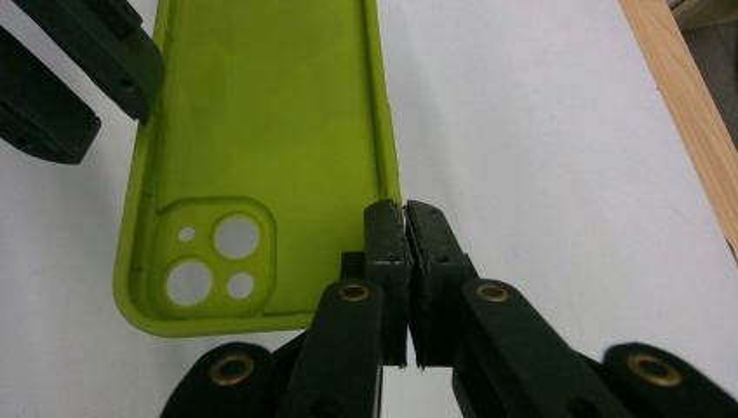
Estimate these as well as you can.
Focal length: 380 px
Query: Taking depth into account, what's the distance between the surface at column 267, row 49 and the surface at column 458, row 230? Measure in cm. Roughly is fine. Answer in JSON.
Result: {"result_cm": 15}
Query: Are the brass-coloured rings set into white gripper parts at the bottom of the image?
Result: No, the gripper parts holding the brass-coloured rings are black.
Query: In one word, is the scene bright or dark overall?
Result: Bright
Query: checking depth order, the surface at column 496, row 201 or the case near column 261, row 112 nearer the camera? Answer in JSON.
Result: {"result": "case near column 261, row 112"}
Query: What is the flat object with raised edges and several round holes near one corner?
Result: A phone case
